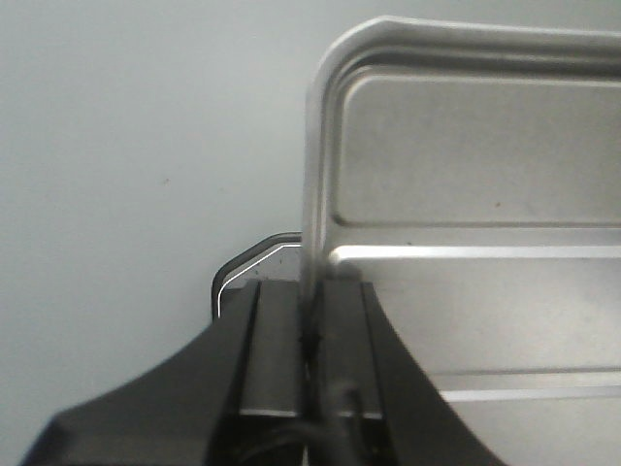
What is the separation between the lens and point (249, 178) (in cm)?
94.6

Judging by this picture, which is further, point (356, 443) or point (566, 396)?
point (566, 396)

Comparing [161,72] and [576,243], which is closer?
[576,243]

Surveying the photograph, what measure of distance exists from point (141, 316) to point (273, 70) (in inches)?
21.88

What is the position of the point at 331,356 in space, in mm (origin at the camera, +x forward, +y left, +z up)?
(87, -6, -26)

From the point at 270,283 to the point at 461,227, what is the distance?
0.183 ft

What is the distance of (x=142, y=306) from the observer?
3.103ft

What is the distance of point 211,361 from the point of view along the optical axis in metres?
0.08

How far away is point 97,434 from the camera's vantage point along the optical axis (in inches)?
2.37

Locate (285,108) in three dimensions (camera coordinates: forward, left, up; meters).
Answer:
(0.965, 0.029, 0.213)

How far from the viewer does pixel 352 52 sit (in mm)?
118

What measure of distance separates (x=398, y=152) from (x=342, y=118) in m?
0.02

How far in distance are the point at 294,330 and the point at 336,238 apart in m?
0.04

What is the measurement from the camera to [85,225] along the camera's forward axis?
90.3 cm

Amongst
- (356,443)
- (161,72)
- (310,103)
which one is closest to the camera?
(356,443)

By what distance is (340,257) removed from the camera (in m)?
0.13

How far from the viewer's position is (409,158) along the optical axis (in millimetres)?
128

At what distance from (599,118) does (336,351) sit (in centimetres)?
10.3

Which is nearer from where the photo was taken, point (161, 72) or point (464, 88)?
point (464, 88)

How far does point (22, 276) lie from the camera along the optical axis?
36.74 inches

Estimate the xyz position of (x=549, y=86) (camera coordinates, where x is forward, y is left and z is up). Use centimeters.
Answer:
(12.9, -6.7, 3.4)

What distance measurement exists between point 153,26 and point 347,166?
0.85m

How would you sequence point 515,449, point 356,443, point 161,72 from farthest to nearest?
1. point 161,72
2. point 515,449
3. point 356,443
